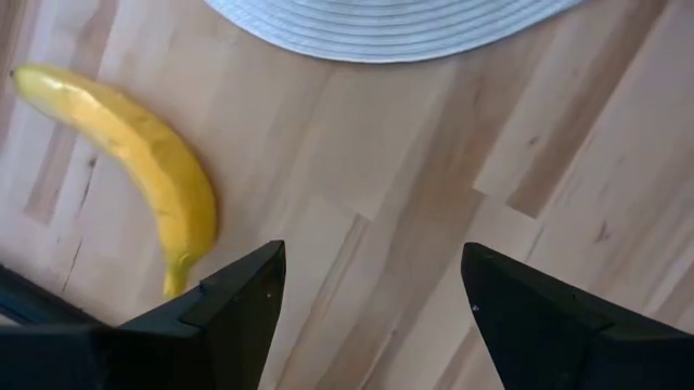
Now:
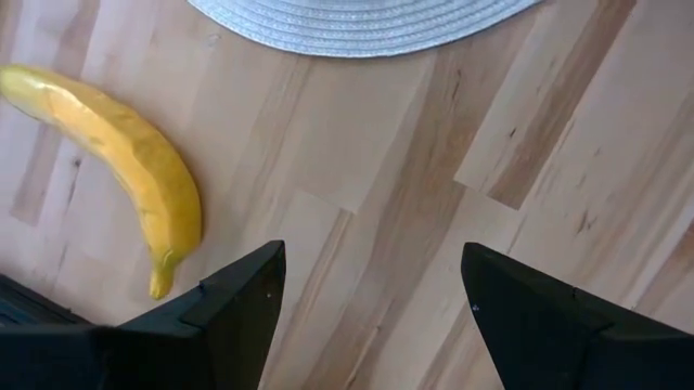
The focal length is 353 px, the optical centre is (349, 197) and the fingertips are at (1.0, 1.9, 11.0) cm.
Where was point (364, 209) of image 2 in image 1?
[381, 215]
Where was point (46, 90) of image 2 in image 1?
[64, 90]
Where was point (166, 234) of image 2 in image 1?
[182, 236]
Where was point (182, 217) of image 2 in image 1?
[198, 219]
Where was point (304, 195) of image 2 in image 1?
[319, 200]
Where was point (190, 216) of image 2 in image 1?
[205, 218]
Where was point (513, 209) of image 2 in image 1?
[531, 218]
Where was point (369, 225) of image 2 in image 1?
[385, 232]
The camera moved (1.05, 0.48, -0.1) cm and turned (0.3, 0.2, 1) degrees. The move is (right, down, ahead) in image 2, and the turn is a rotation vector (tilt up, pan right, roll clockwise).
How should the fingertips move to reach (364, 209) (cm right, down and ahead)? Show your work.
Match in image 1: (381, 215)
Lens distortion: small
Corrected for the turn = (381, 215) rotated by (-0.3, -0.2, -1) degrees = (380, 216)
Parallax in x = 380 - 364 = 16 px
Pixels from centre = 380 - 349 = 31 px
Depth = (focal length * move right - pixels from centre * move ahead) / parallax = (353 * 1.05 - 31 * (-0.1)) / 16 = (370.65 - (-3.1)) / 16 = 373.75 / 16 = 23.4 cm
Right of the camera = (x - centre x) * depth / focal length = (364 - 349) * 23.4 / 353 = 1.0 cm
Down from the camera = (y - centre y) * depth / focal length = (209 - 197) * 23.4 / 353 = 0.8 cm
Offset = (right, down, depth) - fingertips = (1.0, 0.8, 23.4) - (1.0, 1.9, 11.0) = (0.0, -1.1, 12.4) cm
If I closed now, would that point be between the fingertips? no
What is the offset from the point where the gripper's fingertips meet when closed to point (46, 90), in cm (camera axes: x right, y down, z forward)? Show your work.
Match in image 1: (64, 90)
Lens distortion: small
Corrected for the turn = (64, 90) rotated by (-0.3, -0.2, -1) degrees = (61, 97)
Parallax in x = 61 - 46 = 15 px
Pixels from centre = 61 - 349 = -288 px
Depth = (focal length * move right - pixels from centre * move ahead) / parallax = (353 * 1.05 - (-288) * (-0.1)) / 15 = (370.65 - 28.8) / 15 = 341.85 / 15 = 22.8 cm
Right of the camera: about -19.9 cm
Down from the camera: about -7.1 cm
Offset = (right, down, depth) - fingertips = (-19.9, -7.1, 22.8) - (1.0, 1.9, 11.0) = (-20.9, -9.0, 11.8) cm
If I closed now, would that point be between the fingertips? no
